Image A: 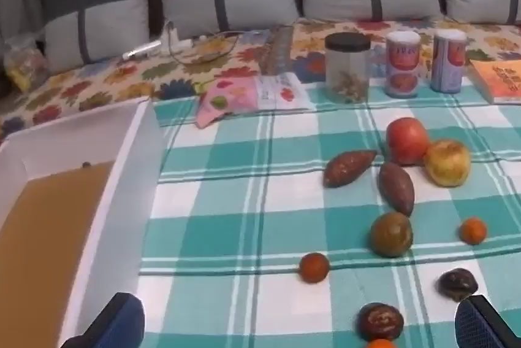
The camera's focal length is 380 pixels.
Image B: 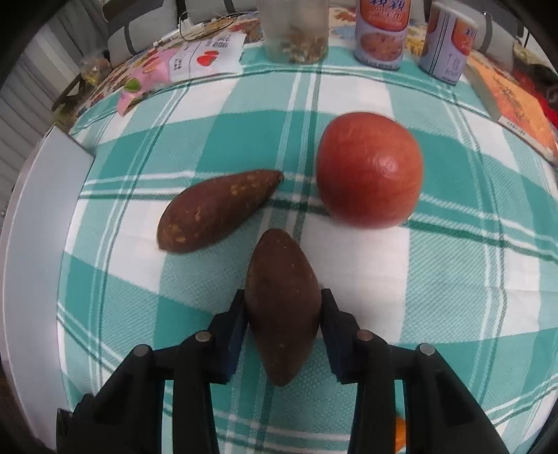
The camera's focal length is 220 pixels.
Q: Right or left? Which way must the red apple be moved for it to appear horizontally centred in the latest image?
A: left
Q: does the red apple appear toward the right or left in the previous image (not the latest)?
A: right
